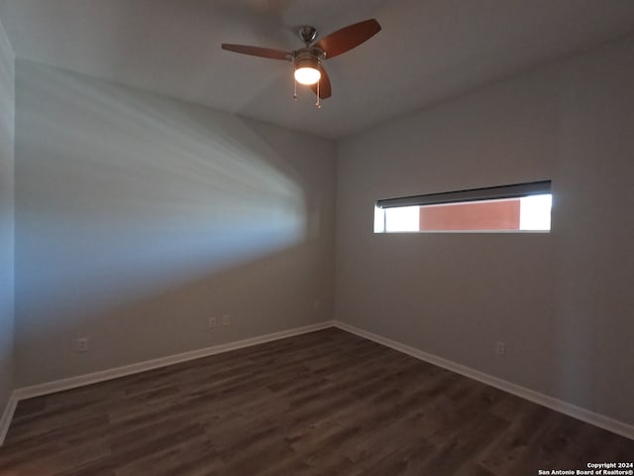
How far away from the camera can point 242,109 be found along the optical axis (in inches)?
129

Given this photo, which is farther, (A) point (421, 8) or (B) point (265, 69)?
(B) point (265, 69)

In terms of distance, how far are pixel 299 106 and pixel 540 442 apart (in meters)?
3.39

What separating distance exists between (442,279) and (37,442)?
3333 millimetres

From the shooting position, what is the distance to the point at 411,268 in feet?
10.9

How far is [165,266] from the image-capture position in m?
2.99

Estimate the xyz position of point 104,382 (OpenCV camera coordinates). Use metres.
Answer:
(-1.86, 1.26, 2.63)

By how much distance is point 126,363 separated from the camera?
2.79m

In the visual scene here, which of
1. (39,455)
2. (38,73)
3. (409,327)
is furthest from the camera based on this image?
(409,327)

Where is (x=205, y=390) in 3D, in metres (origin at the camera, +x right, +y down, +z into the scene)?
(-0.93, 1.27, 2.51)

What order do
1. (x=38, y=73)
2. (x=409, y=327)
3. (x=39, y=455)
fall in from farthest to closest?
1. (x=409, y=327)
2. (x=38, y=73)
3. (x=39, y=455)

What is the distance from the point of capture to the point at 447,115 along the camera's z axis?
3004 millimetres

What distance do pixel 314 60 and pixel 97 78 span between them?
203 centimetres

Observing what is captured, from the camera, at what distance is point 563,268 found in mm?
2260

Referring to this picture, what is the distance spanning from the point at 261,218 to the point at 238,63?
66.3 inches

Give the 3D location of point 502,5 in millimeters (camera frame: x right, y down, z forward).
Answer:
(1101, -1377, 1776)

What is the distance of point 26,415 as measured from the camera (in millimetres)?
2143

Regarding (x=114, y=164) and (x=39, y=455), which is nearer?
(x=39, y=455)

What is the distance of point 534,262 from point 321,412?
204 centimetres

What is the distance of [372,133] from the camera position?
3.79 meters

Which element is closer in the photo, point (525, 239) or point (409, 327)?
point (525, 239)

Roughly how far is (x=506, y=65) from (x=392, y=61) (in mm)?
918

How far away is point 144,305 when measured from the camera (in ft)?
9.46
